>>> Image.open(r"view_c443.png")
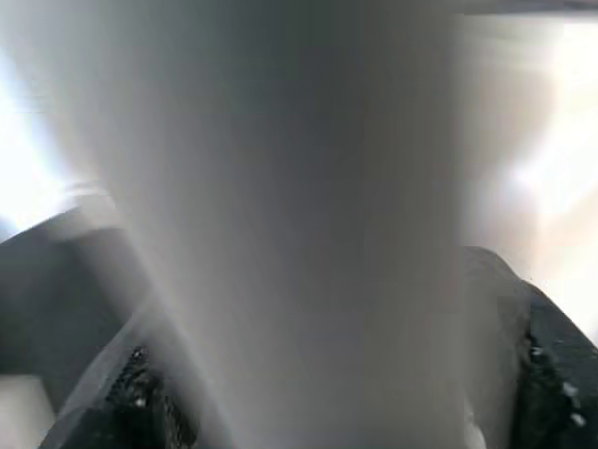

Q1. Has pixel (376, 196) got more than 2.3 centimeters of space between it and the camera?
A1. yes

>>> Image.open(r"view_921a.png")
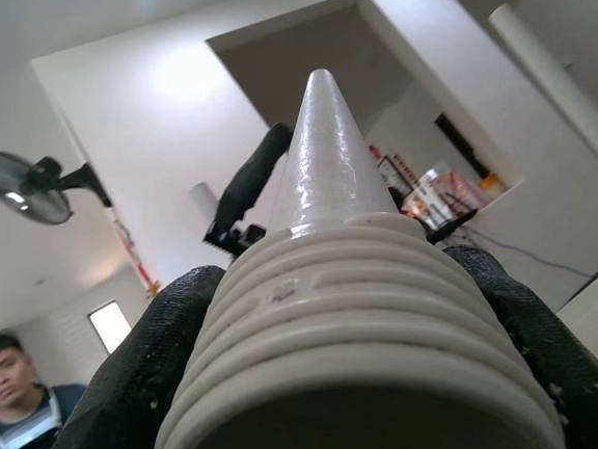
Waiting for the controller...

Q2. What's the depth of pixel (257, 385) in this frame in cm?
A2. 5.5 centimeters

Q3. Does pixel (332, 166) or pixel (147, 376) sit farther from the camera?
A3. pixel (332, 166)

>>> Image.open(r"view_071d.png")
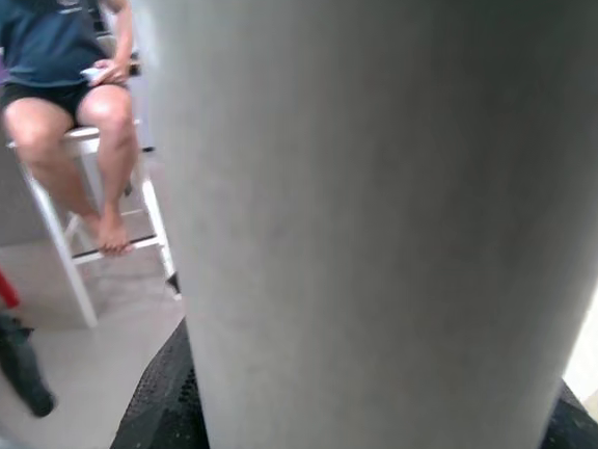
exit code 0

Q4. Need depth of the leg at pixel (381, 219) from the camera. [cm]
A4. 4.7 centimeters

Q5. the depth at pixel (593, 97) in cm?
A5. 4.2 centimeters

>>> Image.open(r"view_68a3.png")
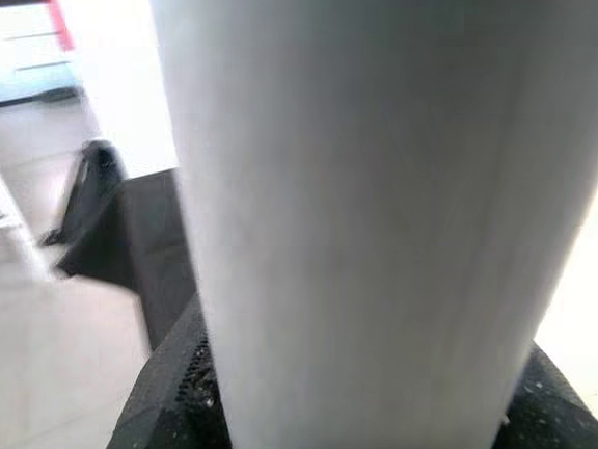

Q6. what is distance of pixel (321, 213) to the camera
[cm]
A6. 4.7 centimeters

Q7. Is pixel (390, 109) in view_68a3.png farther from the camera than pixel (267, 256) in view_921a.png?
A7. no

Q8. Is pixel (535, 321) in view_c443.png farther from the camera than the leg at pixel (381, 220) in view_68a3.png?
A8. yes

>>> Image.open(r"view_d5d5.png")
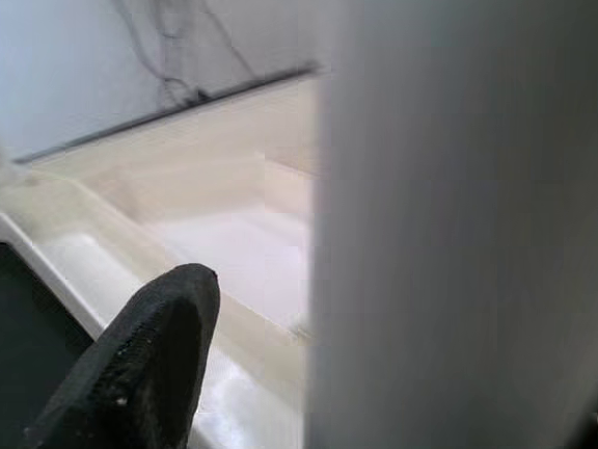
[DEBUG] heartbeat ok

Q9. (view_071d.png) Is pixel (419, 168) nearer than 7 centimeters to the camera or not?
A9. yes

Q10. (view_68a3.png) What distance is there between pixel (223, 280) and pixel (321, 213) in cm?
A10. 1.9 centimeters

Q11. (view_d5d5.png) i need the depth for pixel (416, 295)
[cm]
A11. 6.0 centimeters

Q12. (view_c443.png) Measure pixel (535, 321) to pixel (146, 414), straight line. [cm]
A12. 6.2 centimeters

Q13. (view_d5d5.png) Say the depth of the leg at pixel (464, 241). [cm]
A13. 5.5 centimeters

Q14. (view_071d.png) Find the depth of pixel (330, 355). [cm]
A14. 5.5 centimeters

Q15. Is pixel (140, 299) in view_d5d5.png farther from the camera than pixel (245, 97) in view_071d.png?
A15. yes

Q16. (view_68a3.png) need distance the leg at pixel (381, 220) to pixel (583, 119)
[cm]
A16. 2.4 centimeters

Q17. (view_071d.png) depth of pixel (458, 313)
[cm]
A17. 5.1 centimeters

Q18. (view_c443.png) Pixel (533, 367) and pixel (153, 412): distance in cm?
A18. 5.7 centimeters

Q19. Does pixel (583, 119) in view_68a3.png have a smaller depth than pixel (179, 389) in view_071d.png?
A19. yes

